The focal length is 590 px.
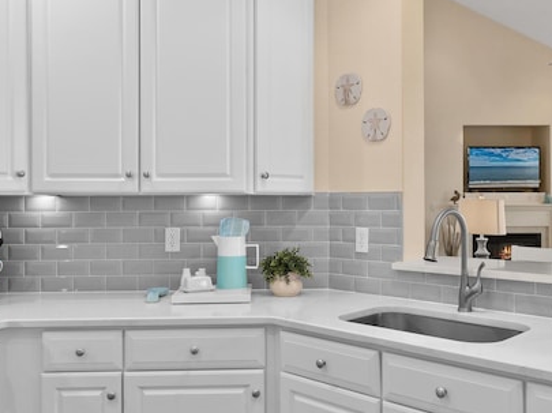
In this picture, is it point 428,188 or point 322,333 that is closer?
point 322,333

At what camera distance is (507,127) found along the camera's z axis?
7912 millimetres

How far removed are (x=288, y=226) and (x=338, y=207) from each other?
0.91 feet

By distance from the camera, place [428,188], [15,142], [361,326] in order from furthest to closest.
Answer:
[428,188], [15,142], [361,326]

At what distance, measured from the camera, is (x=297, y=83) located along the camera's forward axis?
9.22ft

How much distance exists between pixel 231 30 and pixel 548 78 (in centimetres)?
640

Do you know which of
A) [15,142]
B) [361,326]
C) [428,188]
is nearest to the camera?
[361,326]

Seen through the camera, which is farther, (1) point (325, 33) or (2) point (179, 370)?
(1) point (325, 33)

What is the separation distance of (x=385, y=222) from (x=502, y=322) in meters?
0.75

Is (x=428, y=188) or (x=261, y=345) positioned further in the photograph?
(x=428, y=188)

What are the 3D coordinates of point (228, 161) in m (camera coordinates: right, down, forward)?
(-0.21, -0.20, 2.63)

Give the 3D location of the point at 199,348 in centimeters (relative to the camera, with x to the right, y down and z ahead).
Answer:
(-29, 54, 228)

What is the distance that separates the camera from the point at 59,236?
9.57 feet

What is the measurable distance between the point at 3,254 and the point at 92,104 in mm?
899

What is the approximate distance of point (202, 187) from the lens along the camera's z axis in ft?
8.62

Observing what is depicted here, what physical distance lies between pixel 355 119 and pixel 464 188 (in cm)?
517

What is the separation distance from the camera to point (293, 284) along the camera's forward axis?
271cm

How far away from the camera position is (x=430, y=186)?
745 centimetres

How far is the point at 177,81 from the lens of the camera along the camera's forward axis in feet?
8.58

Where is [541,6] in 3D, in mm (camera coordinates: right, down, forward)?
(2958, -2230, 6467)

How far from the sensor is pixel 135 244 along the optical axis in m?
2.94

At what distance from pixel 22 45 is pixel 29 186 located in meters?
0.60

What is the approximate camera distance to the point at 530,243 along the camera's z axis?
25.2 feet
